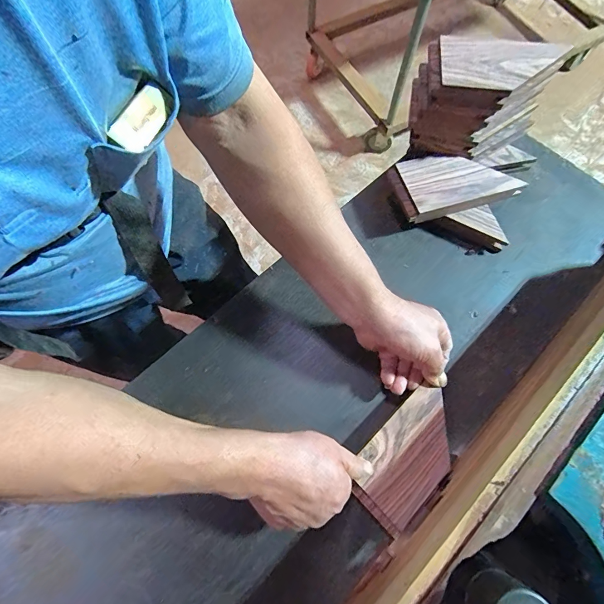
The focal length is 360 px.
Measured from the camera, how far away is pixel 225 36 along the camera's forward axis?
26.2 centimetres

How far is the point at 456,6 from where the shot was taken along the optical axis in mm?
2054

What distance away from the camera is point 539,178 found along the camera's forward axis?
0.530 meters

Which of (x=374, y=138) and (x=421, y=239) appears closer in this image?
(x=421, y=239)

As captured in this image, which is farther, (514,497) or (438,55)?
(438,55)

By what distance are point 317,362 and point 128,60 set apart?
34.1 centimetres

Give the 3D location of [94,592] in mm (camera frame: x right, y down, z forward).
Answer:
(-206, 289, 359)

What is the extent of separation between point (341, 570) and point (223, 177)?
0.405 metres

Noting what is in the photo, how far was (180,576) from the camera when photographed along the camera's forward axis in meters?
0.362

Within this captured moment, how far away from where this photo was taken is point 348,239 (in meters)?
0.352

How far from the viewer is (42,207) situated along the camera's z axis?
0.237 m

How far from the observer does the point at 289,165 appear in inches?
12.64

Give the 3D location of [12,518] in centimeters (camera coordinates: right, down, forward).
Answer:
(-29.9, 22.3, 37.4)

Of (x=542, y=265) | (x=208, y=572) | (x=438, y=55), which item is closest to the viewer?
(x=208, y=572)

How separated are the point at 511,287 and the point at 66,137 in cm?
49.5

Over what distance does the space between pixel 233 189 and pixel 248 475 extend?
0.263 m

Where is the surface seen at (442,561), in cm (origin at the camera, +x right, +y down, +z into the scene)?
(11.0, 20.2, 28.2)

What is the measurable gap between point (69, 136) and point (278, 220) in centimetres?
17.6

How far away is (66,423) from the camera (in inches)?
9.72

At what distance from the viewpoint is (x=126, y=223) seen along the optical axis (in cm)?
35.7

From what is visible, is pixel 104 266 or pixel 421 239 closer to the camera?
pixel 104 266

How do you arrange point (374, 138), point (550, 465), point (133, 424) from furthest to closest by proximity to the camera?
point (374, 138), point (550, 465), point (133, 424)

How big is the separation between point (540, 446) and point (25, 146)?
0.431 meters
